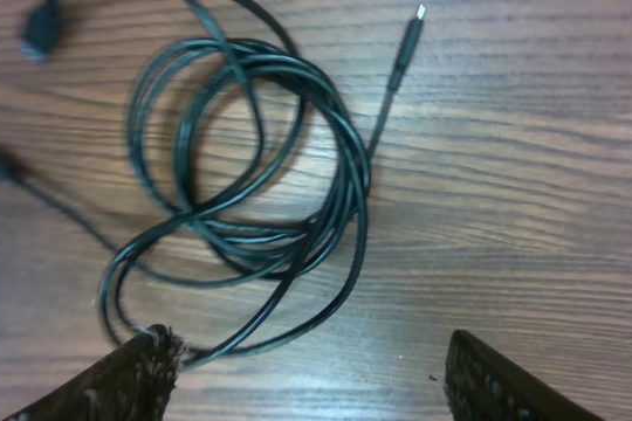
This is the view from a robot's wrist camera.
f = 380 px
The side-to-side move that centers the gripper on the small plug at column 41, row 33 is 152 millimeters to the left.
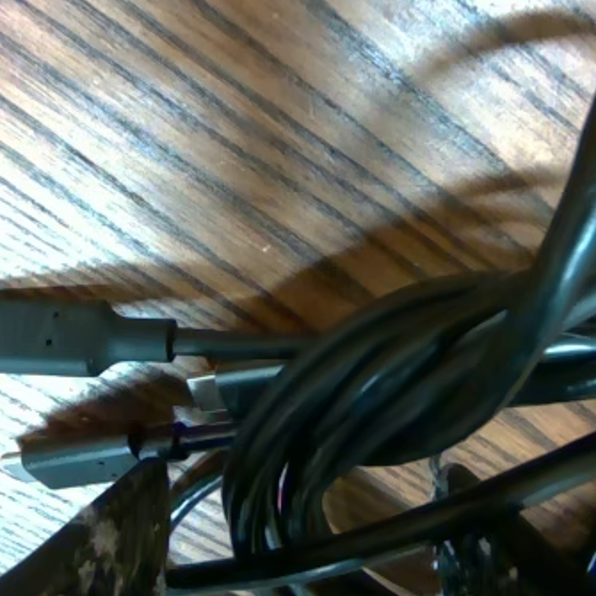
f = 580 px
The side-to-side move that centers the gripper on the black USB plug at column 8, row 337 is 48 millimeters to the left.
